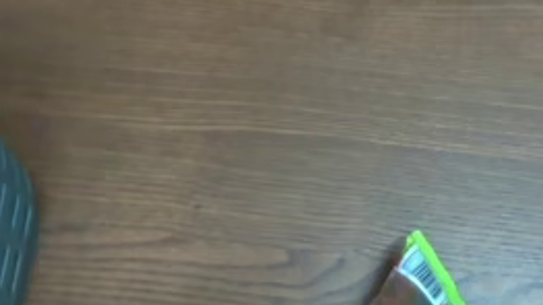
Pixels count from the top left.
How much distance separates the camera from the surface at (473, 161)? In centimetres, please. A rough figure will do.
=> 49 cm from the camera.
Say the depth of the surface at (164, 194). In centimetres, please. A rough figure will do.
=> 51 cm or so.
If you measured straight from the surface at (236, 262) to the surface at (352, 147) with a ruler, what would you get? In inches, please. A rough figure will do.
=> 5 in
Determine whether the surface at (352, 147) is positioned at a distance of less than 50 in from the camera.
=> yep
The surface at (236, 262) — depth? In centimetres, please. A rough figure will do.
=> The depth is 48 cm.
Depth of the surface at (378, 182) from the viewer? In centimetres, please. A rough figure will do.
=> Estimated at 49 cm.
